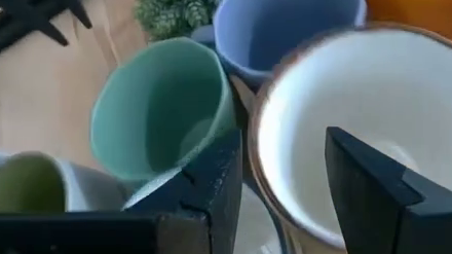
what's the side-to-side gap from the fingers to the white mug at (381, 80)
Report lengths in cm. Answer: 4.5 cm right
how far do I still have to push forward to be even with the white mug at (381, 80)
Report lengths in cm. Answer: 4.1 cm
